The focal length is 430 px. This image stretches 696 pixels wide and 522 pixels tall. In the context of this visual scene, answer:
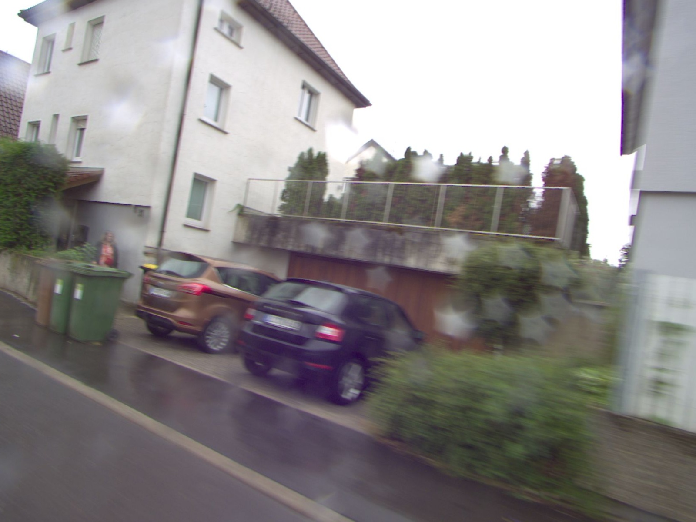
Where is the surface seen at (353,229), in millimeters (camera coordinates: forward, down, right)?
(10173, -711, 135)

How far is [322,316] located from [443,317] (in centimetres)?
512

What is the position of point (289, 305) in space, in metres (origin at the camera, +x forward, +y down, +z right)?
(5.22, 0.52, -0.71)

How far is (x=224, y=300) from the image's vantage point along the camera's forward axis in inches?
280

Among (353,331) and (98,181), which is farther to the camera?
(98,181)

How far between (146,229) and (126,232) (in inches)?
32.2

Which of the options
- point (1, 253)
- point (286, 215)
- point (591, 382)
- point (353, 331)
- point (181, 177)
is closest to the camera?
point (591, 382)

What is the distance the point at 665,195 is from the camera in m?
5.01

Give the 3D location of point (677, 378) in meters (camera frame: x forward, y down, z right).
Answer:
(3.01, 0.78, 2.29)

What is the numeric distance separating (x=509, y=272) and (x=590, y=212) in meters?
7.23

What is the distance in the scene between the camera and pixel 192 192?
11.0 m

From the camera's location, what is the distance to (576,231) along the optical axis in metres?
9.71

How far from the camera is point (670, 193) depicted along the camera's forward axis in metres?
4.98

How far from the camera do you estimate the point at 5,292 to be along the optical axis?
26.0 ft

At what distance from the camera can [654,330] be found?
3.12 m

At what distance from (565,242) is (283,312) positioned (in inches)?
238

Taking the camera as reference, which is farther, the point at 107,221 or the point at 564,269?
the point at 107,221

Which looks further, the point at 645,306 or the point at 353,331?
the point at 353,331

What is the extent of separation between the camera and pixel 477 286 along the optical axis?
5.82 metres

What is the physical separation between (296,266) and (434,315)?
420cm

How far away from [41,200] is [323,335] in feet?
25.1

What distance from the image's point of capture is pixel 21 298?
8089mm

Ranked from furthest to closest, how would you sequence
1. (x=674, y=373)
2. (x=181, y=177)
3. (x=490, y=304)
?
1. (x=181, y=177)
2. (x=490, y=304)
3. (x=674, y=373)
